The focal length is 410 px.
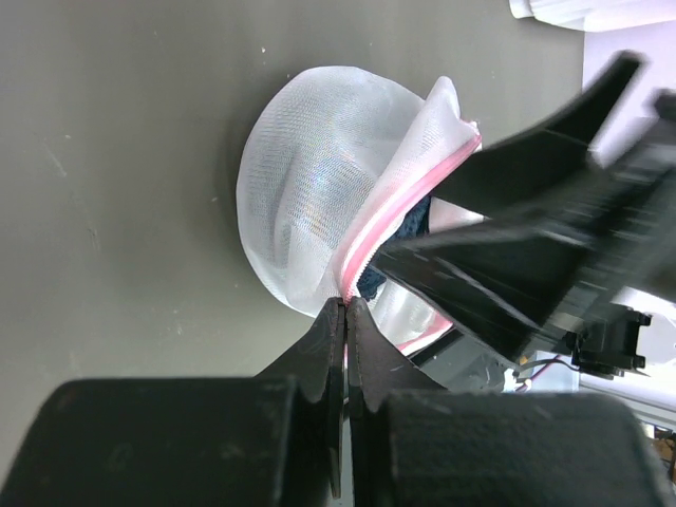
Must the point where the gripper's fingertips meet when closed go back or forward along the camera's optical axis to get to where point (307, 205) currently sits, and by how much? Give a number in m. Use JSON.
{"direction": "forward", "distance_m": 0.032}

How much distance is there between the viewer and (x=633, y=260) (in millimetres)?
128

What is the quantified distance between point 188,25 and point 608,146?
2.468 ft

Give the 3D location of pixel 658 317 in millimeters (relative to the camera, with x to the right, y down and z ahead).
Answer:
(347, 69, 448)

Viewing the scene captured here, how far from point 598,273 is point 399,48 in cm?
25.7

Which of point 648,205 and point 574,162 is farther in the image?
point 574,162

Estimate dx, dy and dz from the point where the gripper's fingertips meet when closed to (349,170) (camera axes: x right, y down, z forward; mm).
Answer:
(2, -57, 38)

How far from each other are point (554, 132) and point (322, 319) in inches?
6.68

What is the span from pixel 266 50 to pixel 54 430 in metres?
0.25

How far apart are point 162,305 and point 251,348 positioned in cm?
6.5

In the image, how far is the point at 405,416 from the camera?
0.107ft

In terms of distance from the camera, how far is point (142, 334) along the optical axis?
20.5 cm

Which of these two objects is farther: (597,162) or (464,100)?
(464,100)

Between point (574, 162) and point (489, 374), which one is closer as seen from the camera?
point (574, 162)

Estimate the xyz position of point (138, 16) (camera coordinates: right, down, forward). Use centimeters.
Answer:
(-9.4, -10.9, 18.8)

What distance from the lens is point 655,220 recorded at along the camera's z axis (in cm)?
12.0

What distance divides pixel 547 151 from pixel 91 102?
8.73 inches

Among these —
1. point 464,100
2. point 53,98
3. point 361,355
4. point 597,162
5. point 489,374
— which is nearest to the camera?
point 361,355

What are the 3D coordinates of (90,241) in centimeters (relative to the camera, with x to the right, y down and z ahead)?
(-11.4, -0.6, 18.3)

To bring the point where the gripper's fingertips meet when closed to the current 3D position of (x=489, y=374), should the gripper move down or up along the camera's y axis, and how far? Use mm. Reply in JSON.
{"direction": "down", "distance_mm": 132}

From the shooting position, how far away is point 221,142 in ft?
0.74

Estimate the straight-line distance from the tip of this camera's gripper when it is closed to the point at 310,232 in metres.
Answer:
0.04

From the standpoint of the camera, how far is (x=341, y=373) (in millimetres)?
84

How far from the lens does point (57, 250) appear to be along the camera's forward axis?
0.574 feet

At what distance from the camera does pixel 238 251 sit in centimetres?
24.0

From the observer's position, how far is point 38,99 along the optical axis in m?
0.17

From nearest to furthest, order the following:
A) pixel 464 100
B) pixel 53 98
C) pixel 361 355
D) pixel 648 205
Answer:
pixel 361 355 → pixel 648 205 → pixel 53 98 → pixel 464 100
